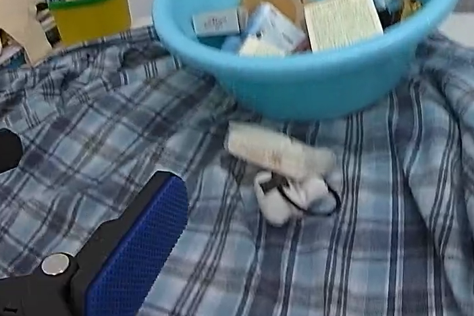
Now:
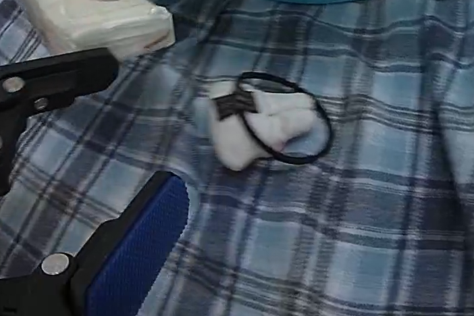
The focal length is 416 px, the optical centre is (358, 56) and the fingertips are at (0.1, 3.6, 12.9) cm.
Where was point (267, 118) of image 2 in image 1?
[296, 191]
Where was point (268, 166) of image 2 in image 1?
[300, 222]
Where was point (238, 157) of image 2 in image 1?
[279, 216]
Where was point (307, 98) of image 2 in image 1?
[320, 180]
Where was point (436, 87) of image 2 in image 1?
[404, 165]
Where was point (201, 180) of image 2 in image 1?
[254, 235]
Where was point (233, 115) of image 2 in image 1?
[274, 189]
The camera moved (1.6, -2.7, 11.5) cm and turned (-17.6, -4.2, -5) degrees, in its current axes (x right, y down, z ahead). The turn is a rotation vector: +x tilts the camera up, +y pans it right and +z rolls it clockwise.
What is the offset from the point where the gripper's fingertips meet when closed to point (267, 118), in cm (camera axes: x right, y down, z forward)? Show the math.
Match in image 1: (296, 191)
Lens distortion: too large to triangulate
Depth ≈ 18.7 cm
Right of the camera ≈ -4.2 cm
Down from the camera ≈ 2.9 cm
From the fingertips = (right, down, depth) − fingertips = (-4.2, 2.9, 18.7) − (0.1, 3.6, 12.9) = (-4.3, -0.7, 5.8) cm
Would the fingertips close on that exact spot? no
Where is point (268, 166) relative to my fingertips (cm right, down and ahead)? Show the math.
Match in image 1: (300, 222)
Lens distortion: too large to triangulate
Depth ≈ 19.5 cm
Right of the camera ≈ -4.4 cm
Down from the camera ≈ 5.4 cm
From the fingertips = (right, down, depth) − fingertips = (-4.4, 5.4, 19.5) − (0.1, 3.6, 12.9) = (-4.5, 1.8, 6.6) cm
Would the fingertips close on that exact spot? no
